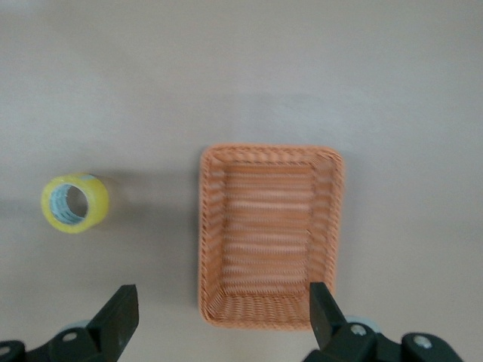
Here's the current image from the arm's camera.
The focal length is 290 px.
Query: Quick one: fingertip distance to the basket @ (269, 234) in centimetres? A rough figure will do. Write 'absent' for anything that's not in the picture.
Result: 42cm
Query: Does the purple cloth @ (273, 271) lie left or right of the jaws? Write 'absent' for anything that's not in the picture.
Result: absent
